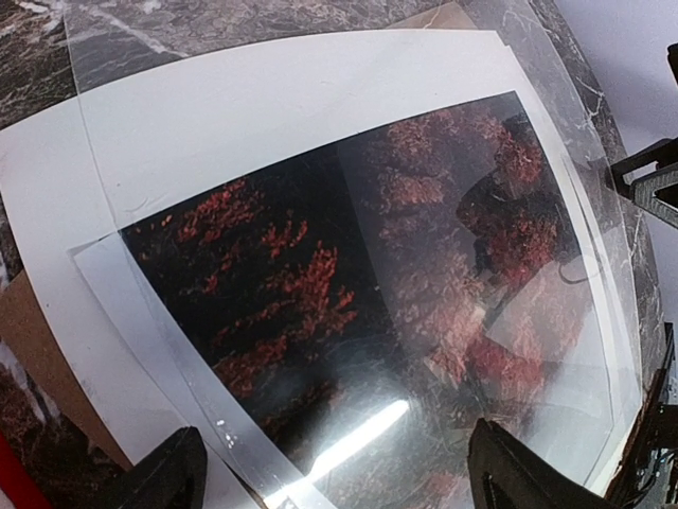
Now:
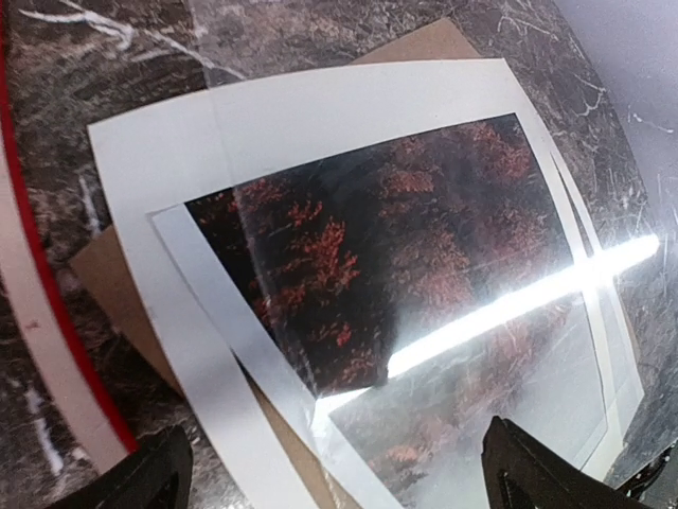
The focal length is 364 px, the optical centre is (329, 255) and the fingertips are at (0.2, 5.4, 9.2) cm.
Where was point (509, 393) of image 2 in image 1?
[521, 429]
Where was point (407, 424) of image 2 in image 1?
[411, 485]
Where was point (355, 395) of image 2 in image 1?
[352, 463]
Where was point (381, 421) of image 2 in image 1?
[384, 487]
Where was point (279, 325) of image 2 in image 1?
[253, 391]
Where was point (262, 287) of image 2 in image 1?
[228, 344]
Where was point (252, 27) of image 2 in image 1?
[219, 1]
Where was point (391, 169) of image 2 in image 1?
[393, 175]
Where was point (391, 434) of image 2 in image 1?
[394, 499]
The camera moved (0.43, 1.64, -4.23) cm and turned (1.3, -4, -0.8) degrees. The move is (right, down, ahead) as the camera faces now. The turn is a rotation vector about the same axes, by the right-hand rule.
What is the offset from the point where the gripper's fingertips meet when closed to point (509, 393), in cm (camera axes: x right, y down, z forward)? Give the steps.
Same point in image 1: (521, 429)
Lens distortion: too large to triangulate
Estimated depth ≈ 20.2 cm
Right of the camera ≈ 11.5 cm
Down from the camera ≈ 8.8 cm
From the fingertips = (right, down, depth) − fingertips = (11.5, 8.8, 20.2) − (0.2, 5.4, 9.2) = (11.3, 3.4, 11.0) cm
Between the fingers? no
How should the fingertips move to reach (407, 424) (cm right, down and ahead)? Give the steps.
Same point in image 1: (411, 485)
Lens distortion: too large to triangulate
Estimated depth ≈ 17.1 cm
Right of the camera ≈ 4.0 cm
Down from the camera ≈ 8.7 cm
From the fingertips = (right, down, depth) − fingertips = (4.0, 8.7, 17.1) − (0.2, 5.4, 9.2) = (3.8, 3.3, 7.9) cm
Between the fingers? no
